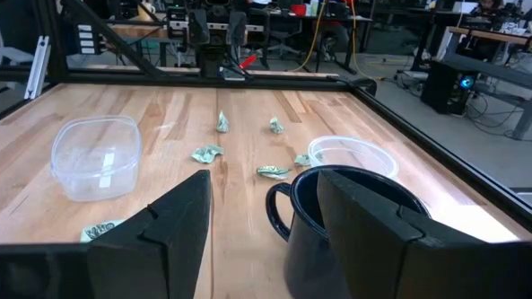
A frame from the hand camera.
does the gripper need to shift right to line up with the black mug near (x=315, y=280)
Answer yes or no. yes
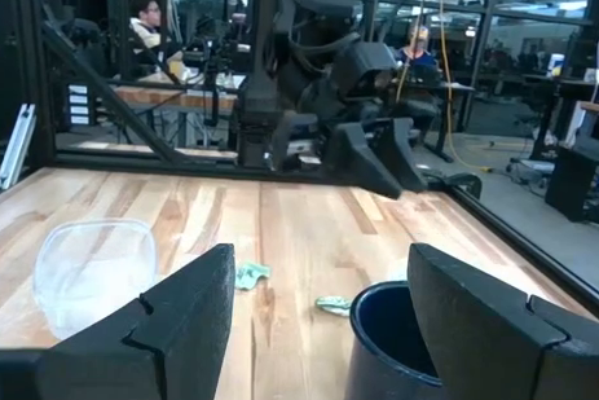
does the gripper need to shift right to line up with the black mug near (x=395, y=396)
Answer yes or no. yes
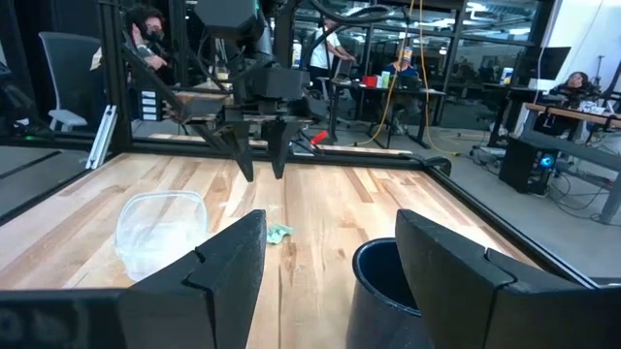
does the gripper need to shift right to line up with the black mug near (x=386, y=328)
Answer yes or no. yes
